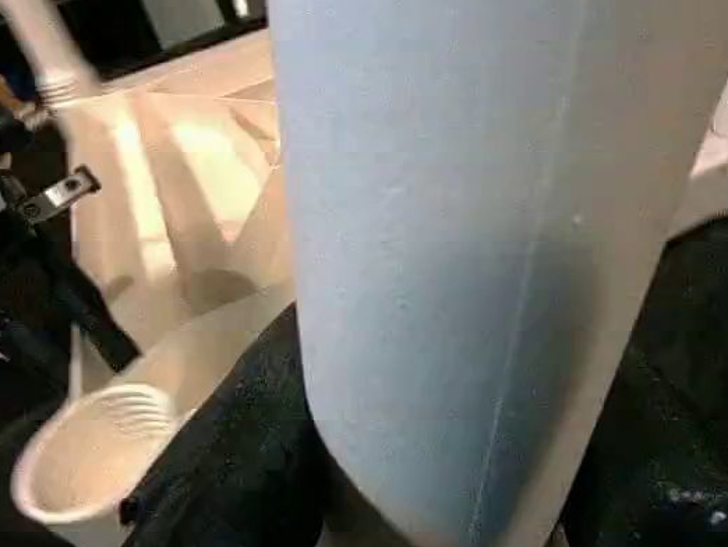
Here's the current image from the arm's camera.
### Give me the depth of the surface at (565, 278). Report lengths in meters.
0.057 meters, roughly.

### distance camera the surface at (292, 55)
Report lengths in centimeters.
I'd say 5.6 centimeters.

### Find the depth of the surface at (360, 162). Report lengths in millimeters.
It's 55 millimeters away.

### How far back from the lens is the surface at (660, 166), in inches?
That's 2.1 inches.

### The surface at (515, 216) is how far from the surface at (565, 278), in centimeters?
That's roughly 0.9 centimeters.

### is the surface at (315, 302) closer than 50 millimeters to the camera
no

